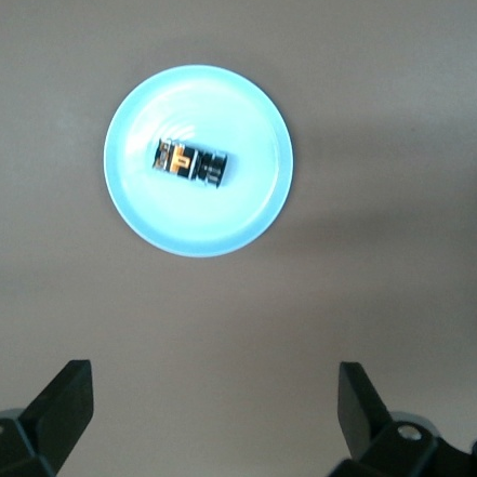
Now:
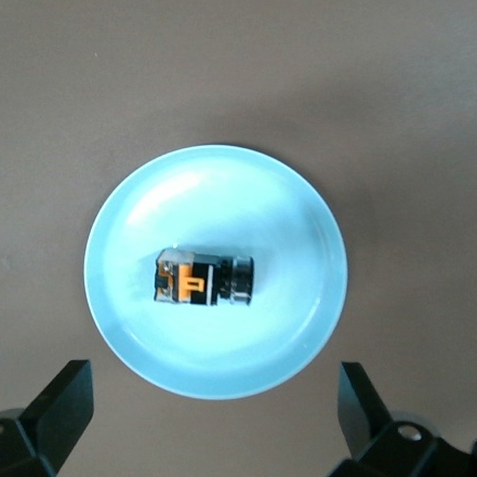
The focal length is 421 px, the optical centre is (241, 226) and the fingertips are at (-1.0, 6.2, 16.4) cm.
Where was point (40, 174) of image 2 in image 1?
[87, 63]
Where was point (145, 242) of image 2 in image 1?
[153, 129]
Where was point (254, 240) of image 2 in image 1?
[231, 145]
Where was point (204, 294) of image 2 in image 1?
[188, 170]
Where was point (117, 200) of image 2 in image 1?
[138, 94]
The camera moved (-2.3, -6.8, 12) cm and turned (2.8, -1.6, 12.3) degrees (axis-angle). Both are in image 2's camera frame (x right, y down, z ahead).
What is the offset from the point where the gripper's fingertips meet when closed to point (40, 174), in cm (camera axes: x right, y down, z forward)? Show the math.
In image 1: (87, 63)
Lens distortion: small
Without the rotation = (87, 63) rotated by (-2.8, 1.6, -12.3) degrees = (74, 122)
Shift in y = 122 − 174 = -52 px
Pixels from centre = 122 − 226 = -104 px
Depth = (focal length × move down − pixels from centre × move ahead) ÷ shift = (421 × (-6.8) − (-104) × 12) ÷ (-52) = (-2862.8 − (-1248)) ÷ (-52) = -1614.8 ÷ (-52) = 31.1 cm
Right of the camera = (x − centre x) × depth ÷ focal length = (40 − 241) × 31.1 ÷ 421 = -14.8 cm
Down from the camera = (y − centre y) × depth ÷ focal length = (174 − 226) × 31.1 ÷ 421 = -3.8 cm
Offset = (right, down, depth) − fingertips = (-14.8, -3.8, 31.1) − (-1.0, 6.2, 16.4) = (-13.8, -10.0, 14.7) cm
Between the fingers? no
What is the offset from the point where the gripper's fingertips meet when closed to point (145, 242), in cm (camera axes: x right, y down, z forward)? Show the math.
In image 1: (153, 129)
Lens distortion: small
Without the rotation = (153, 129) rotated by (-2.8, 1.6, -12.3) degrees = (150, 170)
Shift in y = 170 − 242 = -72 px
Pixels from centre = 170 − 226 = -56 px
Depth = (focal length × move down − pixels from centre × move ahead) ÷ shift = (421 × (-6.8) − (-56) × 12) ÷ (-72) = (-2862.8 − (-672)) ÷ (-72) = -2190.8 ÷ (-72) = 30.4 cm
Right of the camera = (x − centre x) × depth ÷ focal length = (145 − 241) × 30.4 ÷ 421 = -6.9 cm
Down from the camera = (y − centre y) × depth ÷ focal length = (242 − 226) × 30.4 ÷ 421 = 1.2 cm
Offset = (right, down, depth) − fingertips = (-6.9, 1.2, 30.4) − (-1.0, 6.2, 16.4) = (-5.9, -5.0, 14.0) cm
Between the fingers? no
